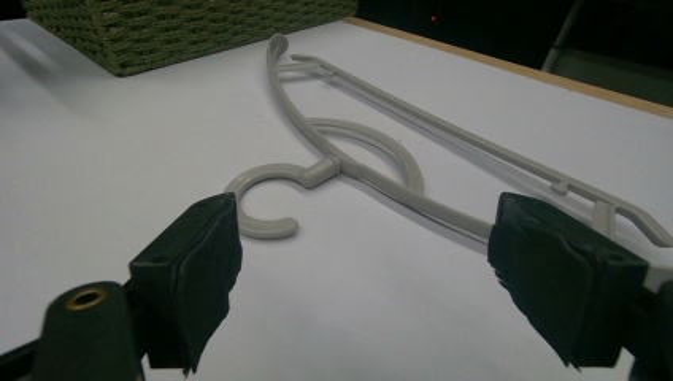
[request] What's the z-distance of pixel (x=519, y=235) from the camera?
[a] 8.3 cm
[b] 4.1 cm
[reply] [a]
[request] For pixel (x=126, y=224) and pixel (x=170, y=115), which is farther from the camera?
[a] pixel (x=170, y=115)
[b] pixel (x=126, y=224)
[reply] [a]
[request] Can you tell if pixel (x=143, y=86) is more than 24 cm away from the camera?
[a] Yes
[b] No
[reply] [a]
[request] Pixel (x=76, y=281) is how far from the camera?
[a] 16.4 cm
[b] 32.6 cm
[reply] [a]
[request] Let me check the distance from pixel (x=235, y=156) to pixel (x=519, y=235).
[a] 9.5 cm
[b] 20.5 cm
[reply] [b]
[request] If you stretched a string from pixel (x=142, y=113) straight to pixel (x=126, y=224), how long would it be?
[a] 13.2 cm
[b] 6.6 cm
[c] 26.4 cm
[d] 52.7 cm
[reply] [a]
